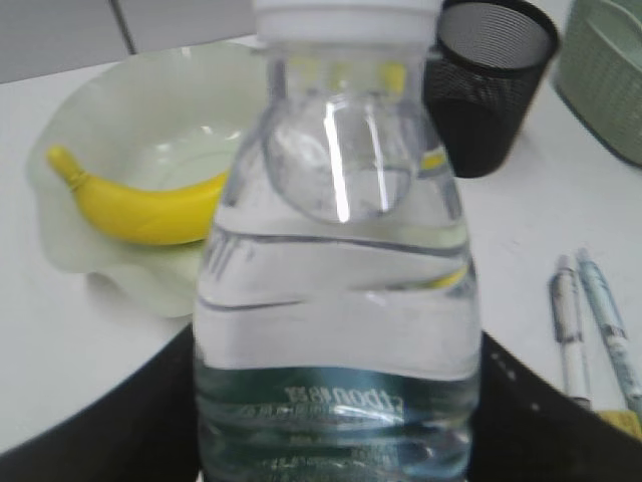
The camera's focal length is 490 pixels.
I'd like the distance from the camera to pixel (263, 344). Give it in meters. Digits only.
0.09
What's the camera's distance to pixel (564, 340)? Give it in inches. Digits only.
11
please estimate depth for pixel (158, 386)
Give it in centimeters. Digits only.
9
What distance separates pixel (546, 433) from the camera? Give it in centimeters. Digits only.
7
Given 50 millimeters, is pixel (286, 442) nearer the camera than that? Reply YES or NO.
NO
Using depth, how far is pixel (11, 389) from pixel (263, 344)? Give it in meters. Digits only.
0.26
